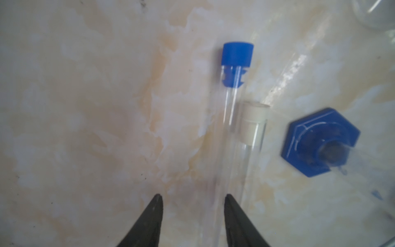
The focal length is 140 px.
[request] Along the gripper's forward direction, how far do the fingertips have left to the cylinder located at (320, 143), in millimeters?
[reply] 6 millimeters
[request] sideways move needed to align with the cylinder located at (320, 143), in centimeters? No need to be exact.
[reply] right 8 centimeters
